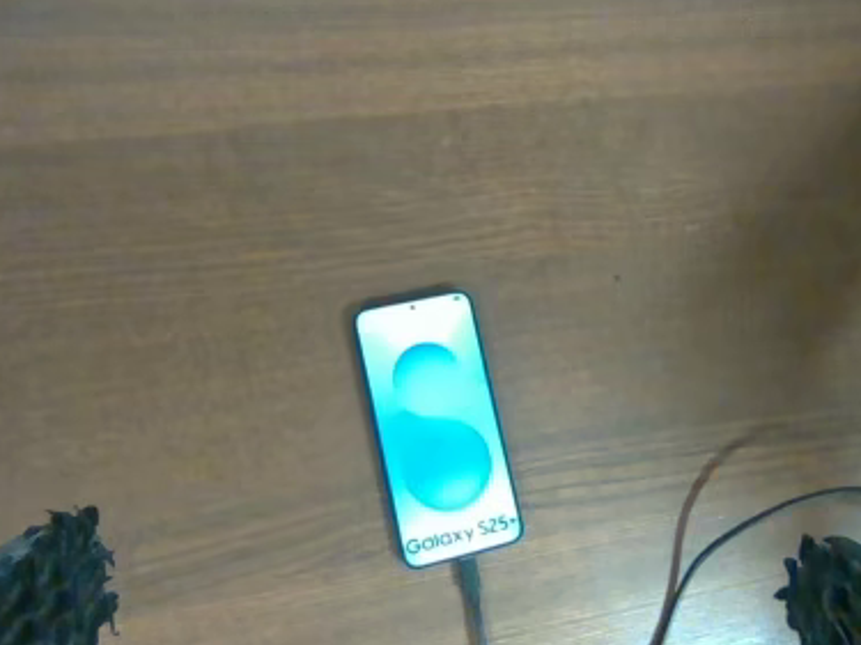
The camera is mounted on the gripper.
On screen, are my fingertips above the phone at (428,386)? No.
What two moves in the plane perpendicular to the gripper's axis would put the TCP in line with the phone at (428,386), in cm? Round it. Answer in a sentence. To center the phone at (428,386) on the tool axis, the gripper moves 2 cm left and 17 cm down.
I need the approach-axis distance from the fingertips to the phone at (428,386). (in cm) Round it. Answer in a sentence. The forward offset of the phone at (428,386) from the gripper's fingertips along the gripper's pointing direction is 32 cm.
